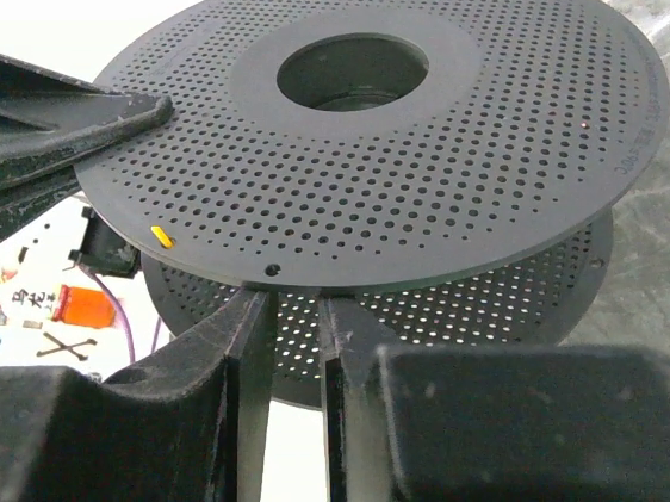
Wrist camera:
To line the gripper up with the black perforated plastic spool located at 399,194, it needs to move 27mm to the right.
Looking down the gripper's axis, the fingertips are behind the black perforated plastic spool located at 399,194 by 10mm.
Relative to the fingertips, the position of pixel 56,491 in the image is lower.
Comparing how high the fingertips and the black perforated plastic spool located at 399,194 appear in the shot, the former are lower.
